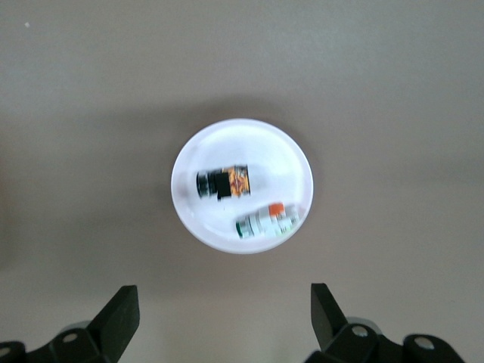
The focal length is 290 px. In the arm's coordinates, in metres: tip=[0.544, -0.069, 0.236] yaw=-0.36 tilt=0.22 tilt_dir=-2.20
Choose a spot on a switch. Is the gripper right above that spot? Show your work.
Switch: at (221, 182)
Spot straight below the gripper: (242, 175)
Gap right in the picture ≈ -0.026 m
Gap up in the picture ≈ -0.009 m
Picture right, in the arm's axes = (cos(yaw), sin(yaw)) = (cos(-0.36), sin(-0.36)) = (0.936, -0.352)
Picture up, in the arm's axes = (-sin(yaw), cos(yaw)) = (0.352, 0.936)
Move = gap right × picture right + gap up × picture up = -0.026 × (0.936, -0.352) + (-0.009) × (0.352, 0.936) = (-0.028, 0.001) m
New position = tip + move = (0.544, -0.069) + (-0.028, 0.001) = (0.516, -0.068) m
Length of the move = √((-0.028)² + 0.001²) = 0.028 m
Lined up (within 0.02 m)? 0.028 ≥ 0.02, so no
